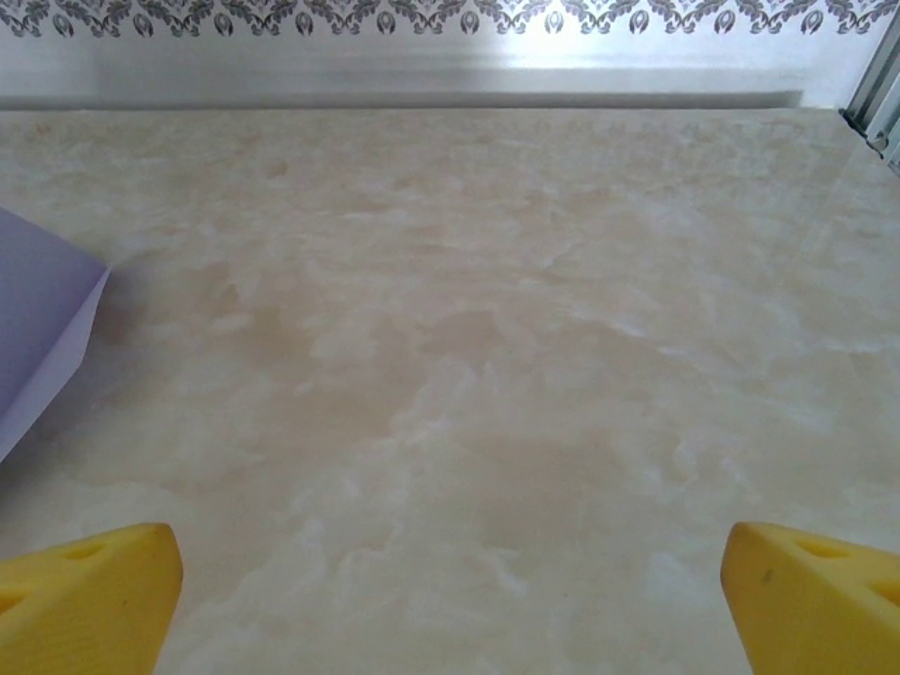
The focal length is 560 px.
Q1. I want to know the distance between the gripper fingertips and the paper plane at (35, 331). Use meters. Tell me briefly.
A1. The gap from the gripper tips to the paper plane at (35, 331) is around 0.229 m.

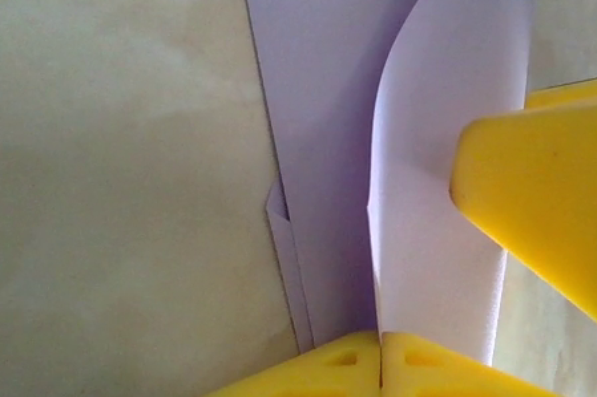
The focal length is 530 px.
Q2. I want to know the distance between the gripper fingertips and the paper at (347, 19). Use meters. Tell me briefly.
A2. The gap from the gripper tips to the paper at (347, 19) is around 0.062 m.

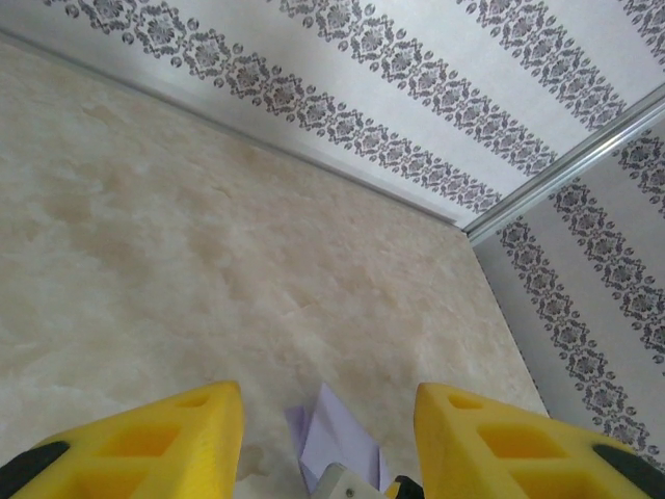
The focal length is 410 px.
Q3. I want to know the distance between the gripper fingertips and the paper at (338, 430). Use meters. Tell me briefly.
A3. The gap from the gripper tips to the paper at (338, 430) is around 0.351 m.

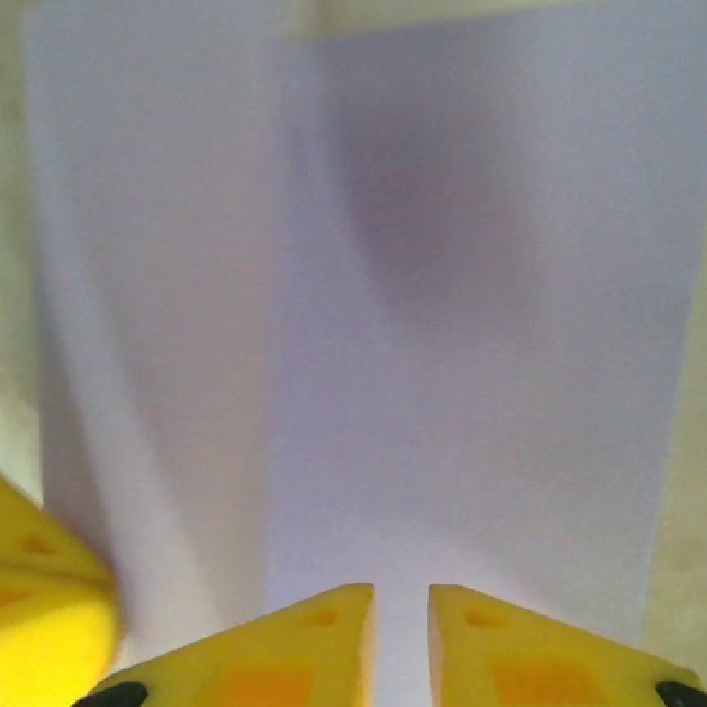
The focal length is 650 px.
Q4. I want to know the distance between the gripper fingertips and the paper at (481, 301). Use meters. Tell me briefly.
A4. The gap from the gripper tips to the paper at (481, 301) is around 0.047 m.

